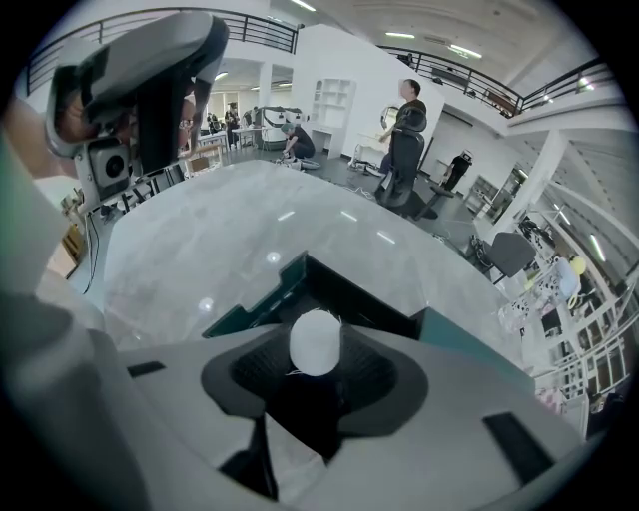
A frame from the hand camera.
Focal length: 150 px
[request] What's the depth of the open black box at (335, 293) in this frame? Report lengths in cm. Number only.
[reply] 19.0
[request] Compute the depth of the spot at (353, 262) in camera coordinates. Report lengths in cm. Number only.
[reply] 27.0
[request] The spot at (304, 259) to the open black box at (335, 293), how far? Report lengths in cm. Number only.
[reply] 6.1
[request] Estimate the depth separation of the spot at (403, 290) relative to the spot at (233, 303). Report lengths in cm. Number only.
[reply] 5.6
[request] How far off is the spot at (323, 211) from whoever took this picture? Report lengths in cm. Number only.
[reply] 37.6
[request] Guess how far the spot at (304, 259) is from the lens. Report lengths in cm. Number only.
[reply] 17.8
[request] Is it the case that the spot at (402, 166) lies farther from the camera than the spot at (442, 228)?
[reply] no
